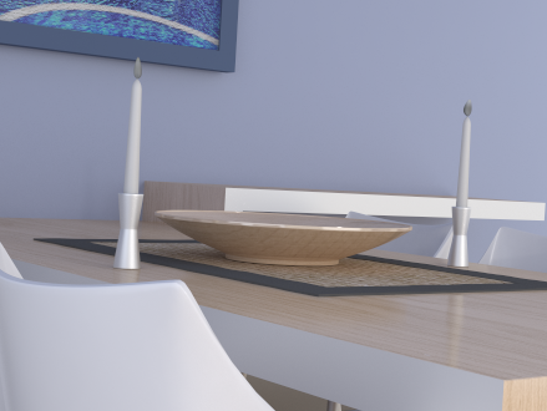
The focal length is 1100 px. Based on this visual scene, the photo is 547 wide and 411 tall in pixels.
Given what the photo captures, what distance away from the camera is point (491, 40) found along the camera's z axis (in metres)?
4.20

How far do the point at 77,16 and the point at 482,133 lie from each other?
5.65 feet

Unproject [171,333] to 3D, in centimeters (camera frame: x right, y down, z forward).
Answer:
(-9, 11, 98)

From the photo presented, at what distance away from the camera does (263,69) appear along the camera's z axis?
142 inches

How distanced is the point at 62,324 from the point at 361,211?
229 cm

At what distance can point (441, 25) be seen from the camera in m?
4.05

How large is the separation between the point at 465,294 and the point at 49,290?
0.83 meters

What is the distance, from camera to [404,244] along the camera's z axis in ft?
9.87

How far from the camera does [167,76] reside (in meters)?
3.42

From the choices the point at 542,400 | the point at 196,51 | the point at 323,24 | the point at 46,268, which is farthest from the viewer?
the point at 323,24

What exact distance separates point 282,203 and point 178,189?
31 centimetres

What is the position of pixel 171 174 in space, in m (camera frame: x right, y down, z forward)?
(-0.31, -0.09, 3.44)

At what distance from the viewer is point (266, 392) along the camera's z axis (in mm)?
3597

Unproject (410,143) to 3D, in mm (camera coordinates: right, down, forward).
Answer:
(499, -224, 3994)

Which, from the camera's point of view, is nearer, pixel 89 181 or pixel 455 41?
pixel 89 181

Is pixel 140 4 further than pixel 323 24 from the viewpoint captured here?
No

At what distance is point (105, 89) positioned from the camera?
3.30 m

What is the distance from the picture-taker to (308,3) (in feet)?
12.1

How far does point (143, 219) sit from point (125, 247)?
1.57 m

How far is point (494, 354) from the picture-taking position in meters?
1.12

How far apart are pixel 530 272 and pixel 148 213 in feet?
4.78

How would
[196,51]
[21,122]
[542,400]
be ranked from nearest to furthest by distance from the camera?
1. [542,400]
2. [21,122]
3. [196,51]

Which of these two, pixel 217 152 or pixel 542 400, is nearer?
pixel 542 400
